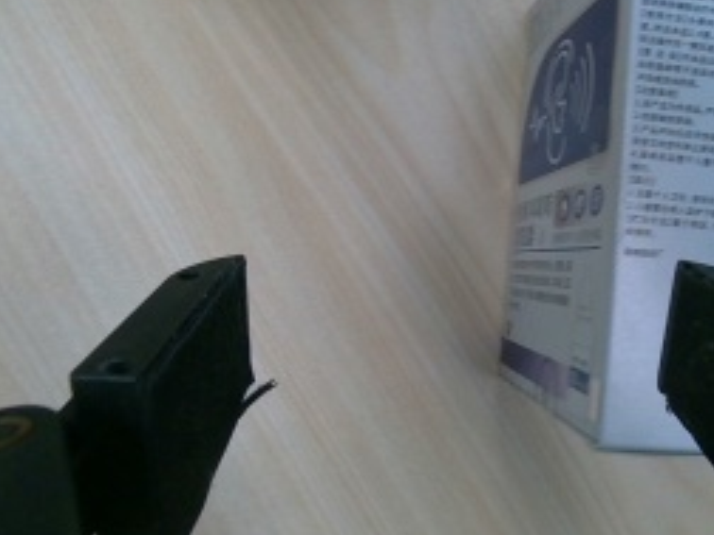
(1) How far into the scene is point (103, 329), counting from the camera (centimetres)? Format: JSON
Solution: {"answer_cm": 21.8}
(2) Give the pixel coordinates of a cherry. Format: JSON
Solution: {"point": null}
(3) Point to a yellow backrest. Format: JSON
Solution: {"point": null}
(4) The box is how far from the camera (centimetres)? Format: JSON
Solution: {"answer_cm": 13.4}
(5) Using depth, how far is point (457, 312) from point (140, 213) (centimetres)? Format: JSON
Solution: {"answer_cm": 11.7}
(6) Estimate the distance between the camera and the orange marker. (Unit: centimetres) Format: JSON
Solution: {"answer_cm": null}
